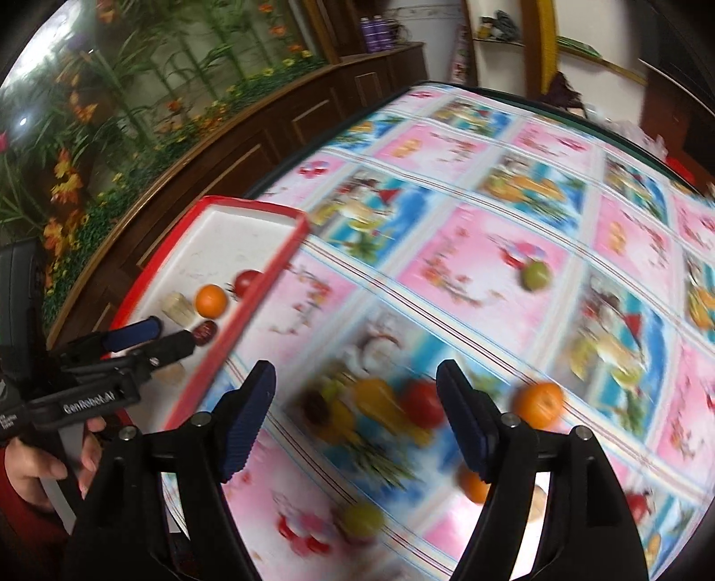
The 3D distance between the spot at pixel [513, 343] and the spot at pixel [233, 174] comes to 1094mm.
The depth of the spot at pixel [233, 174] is 940mm.
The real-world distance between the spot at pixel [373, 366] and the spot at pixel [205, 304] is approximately 171mm.
